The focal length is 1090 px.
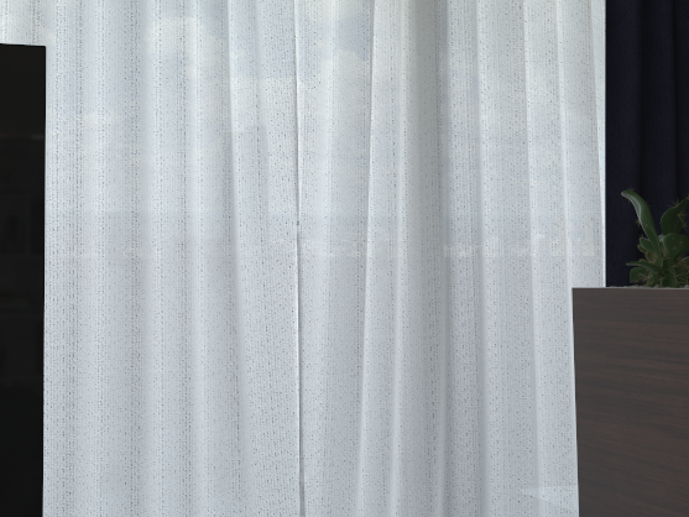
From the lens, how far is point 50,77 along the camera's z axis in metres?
2.68

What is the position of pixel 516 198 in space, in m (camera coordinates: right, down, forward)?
(0.48, -0.17, 3.11)

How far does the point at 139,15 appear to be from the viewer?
271 cm

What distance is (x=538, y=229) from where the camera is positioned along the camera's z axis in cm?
320

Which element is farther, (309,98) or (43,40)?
(309,98)

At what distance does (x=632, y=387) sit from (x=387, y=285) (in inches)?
37.1

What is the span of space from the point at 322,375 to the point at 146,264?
22.4 inches

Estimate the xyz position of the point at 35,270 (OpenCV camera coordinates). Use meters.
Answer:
(-0.39, 0.02, 1.36)

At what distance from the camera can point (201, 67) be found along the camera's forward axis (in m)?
2.84

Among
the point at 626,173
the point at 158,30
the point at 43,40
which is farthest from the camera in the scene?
the point at 626,173

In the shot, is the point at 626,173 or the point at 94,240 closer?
the point at 94,240

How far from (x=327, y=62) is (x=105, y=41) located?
608 millimetres

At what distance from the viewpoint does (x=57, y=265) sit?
2684mm

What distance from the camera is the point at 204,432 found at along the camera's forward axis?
9.26 ft

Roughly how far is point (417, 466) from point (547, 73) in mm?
1180

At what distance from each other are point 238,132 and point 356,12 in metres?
0.46

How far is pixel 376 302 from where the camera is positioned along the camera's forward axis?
9.84 feet

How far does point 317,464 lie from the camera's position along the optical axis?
115 inches

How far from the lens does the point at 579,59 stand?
126 inches

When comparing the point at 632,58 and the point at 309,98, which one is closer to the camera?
the point at 309,98

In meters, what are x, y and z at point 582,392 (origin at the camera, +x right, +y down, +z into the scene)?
(0.49, 0.28, 2.33)

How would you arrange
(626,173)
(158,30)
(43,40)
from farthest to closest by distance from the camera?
(626,173) > (158,30) > (43,40)

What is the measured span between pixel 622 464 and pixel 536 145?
124 centimetres
